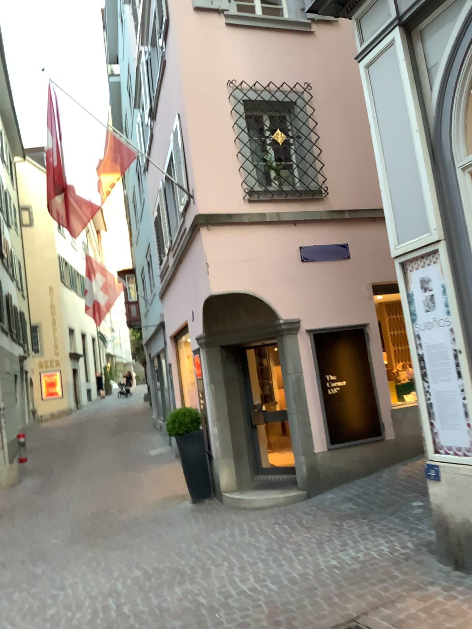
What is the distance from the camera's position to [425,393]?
4000 mm

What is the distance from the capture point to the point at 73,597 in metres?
4.32

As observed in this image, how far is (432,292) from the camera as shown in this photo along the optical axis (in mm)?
3916

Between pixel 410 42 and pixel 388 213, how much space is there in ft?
4.24

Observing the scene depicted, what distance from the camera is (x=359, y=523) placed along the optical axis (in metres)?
4.94

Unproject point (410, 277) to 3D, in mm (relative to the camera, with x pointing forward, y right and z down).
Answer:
(4090, 1362, -233)

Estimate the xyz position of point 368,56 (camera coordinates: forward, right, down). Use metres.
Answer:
(4.34, 1.10, -2.07)

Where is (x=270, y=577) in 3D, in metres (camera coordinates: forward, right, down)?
(4.04, 0.27, 2.07)

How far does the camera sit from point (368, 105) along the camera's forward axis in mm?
4406

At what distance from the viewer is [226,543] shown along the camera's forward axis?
196 inches

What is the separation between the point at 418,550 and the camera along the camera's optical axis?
414 cm

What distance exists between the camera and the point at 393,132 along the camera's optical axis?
4.13m

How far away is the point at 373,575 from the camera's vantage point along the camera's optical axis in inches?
151

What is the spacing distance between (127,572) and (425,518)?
2.69m
